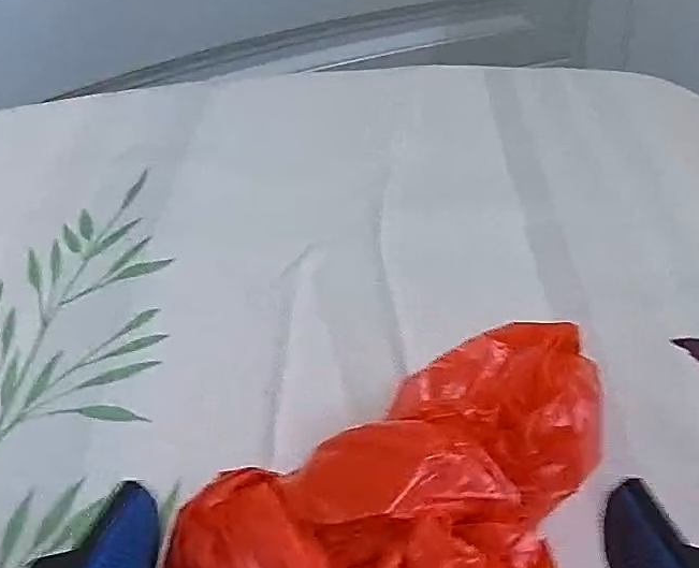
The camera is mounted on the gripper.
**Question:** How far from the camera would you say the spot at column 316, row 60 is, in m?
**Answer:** 0.621

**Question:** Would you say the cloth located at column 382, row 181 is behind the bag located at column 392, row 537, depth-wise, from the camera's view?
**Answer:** Yes.

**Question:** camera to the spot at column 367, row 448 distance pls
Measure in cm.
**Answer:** 10.2

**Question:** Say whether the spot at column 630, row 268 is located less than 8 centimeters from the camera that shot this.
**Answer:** No.

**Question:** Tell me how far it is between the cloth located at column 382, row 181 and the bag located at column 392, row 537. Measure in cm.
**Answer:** 15.4

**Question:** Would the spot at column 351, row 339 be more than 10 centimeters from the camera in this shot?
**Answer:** Yes.

